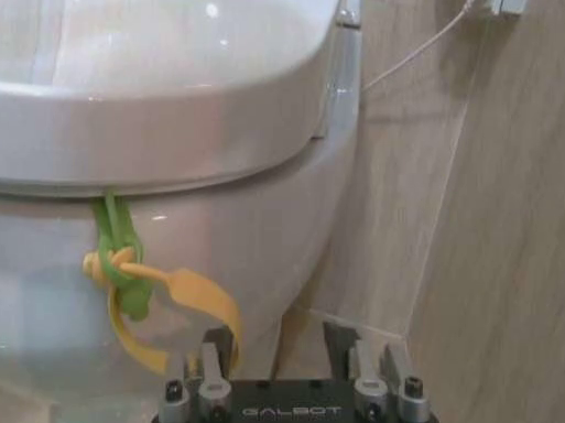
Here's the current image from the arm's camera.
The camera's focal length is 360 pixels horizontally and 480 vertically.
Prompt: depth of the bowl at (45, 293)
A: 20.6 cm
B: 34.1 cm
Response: A

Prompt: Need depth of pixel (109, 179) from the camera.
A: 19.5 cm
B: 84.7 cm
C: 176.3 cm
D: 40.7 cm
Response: A

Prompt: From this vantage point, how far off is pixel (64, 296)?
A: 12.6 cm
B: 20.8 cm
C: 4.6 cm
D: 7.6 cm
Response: B

